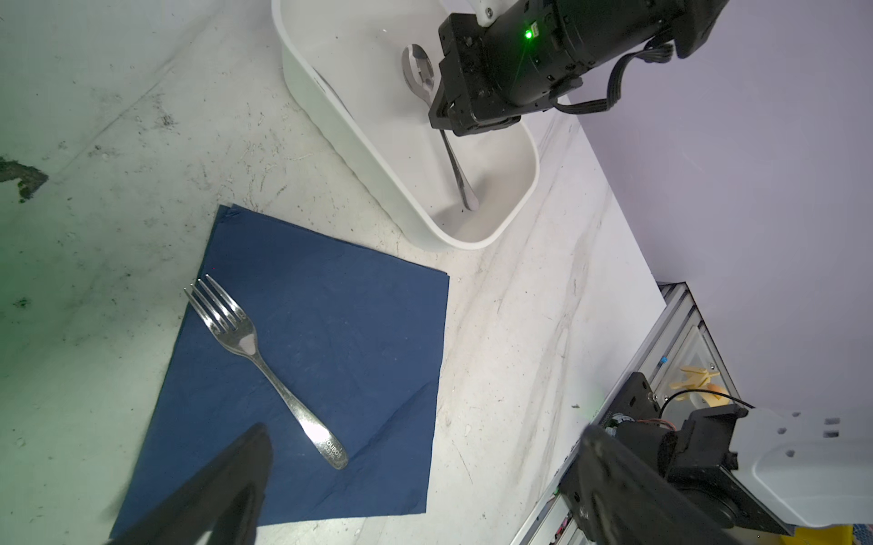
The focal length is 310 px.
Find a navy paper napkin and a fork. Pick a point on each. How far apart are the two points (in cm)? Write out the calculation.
Navy paper napkin: at (359, 330), depth ≈ 26.3 cm
Fork: at (264, 364), depth ≈ 22.5 cm
Offset in the image plane ≈ 6.3 cm
Depth offset = 26.3 − 22.5 = 3.8 cm
Straight-line distance = √(offset in the image plane² + depth offset²) = √(6.3² + 3.8²) = 7.4 cm
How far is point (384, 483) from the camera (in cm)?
24.9
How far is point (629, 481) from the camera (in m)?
0.07
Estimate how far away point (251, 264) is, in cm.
23.3
